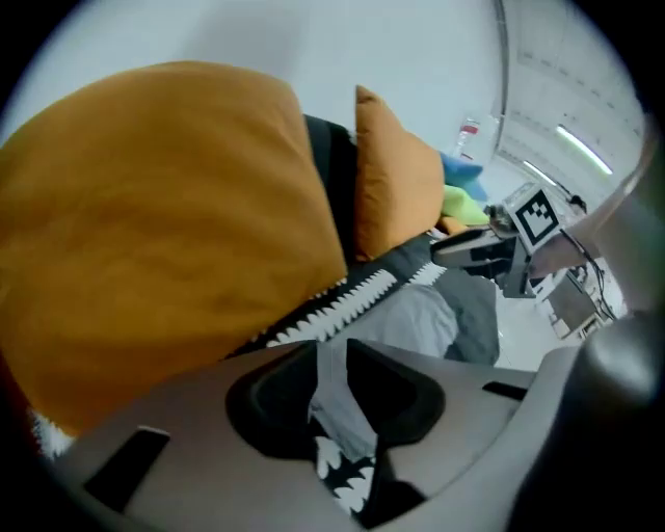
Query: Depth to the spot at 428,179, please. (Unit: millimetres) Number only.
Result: 429
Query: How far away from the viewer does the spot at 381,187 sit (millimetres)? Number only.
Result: 306
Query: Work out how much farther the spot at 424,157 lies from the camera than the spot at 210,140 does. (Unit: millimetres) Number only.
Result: 300
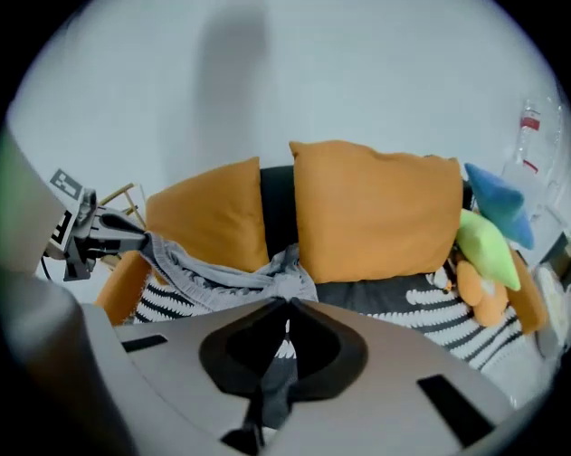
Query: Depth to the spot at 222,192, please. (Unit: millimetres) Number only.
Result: 362
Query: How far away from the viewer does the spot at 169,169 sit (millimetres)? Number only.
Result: 487
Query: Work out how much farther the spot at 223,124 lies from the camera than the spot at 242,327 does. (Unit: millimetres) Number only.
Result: 305
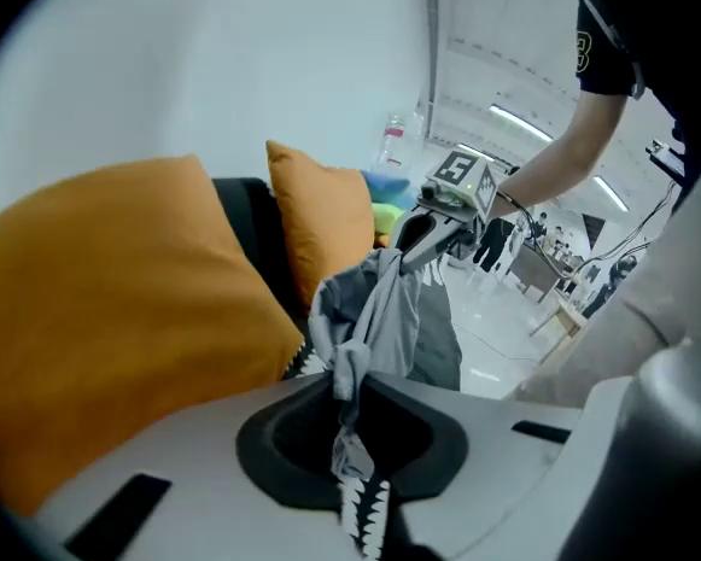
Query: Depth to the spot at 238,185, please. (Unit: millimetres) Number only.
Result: 352
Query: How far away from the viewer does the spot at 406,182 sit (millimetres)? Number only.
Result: 849
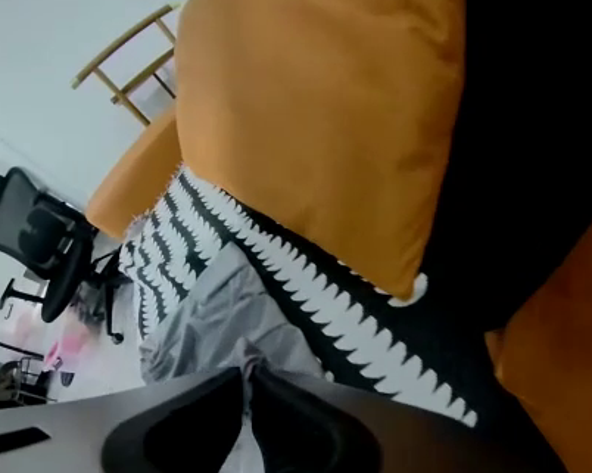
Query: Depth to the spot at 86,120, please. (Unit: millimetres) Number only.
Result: 866
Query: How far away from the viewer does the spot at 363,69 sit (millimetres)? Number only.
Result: 135
